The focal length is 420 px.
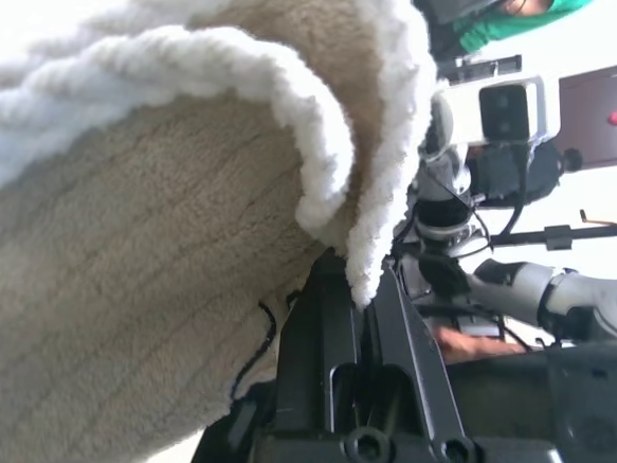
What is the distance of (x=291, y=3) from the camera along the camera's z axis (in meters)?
0.074

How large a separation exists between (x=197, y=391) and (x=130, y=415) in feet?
0.050

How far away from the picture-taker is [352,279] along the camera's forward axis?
0.079m

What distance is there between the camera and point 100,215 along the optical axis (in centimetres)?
7.7

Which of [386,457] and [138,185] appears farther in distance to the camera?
[138,185]

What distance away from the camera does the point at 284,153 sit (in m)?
0.085

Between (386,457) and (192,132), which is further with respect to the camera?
(192,132)

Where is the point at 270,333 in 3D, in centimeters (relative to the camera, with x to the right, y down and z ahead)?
(-0.9, 2.3, 9.5)

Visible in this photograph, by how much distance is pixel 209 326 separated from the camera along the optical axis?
9.3 cm

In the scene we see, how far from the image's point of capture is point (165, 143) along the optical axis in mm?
76

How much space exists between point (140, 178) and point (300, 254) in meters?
0.037

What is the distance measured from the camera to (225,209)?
0.084 m

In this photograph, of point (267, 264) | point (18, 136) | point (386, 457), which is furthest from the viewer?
point (267, 264)

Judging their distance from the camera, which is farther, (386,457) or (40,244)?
(40,244)

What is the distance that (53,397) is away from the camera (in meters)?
0.087

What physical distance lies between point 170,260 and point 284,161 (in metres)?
0.030

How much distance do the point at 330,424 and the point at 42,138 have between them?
63 millimetres

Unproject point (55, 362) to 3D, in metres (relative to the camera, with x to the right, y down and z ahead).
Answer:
(-0.052, 0.027, 0.085)

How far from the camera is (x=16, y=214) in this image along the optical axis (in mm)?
73

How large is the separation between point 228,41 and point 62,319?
0.061 meters

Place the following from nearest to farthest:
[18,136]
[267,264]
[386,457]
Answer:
[386,457], [18,136], [267,264]

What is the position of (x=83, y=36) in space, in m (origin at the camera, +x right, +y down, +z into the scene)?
(-0.037, -0.032, 0.069)

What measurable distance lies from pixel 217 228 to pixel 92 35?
39mm
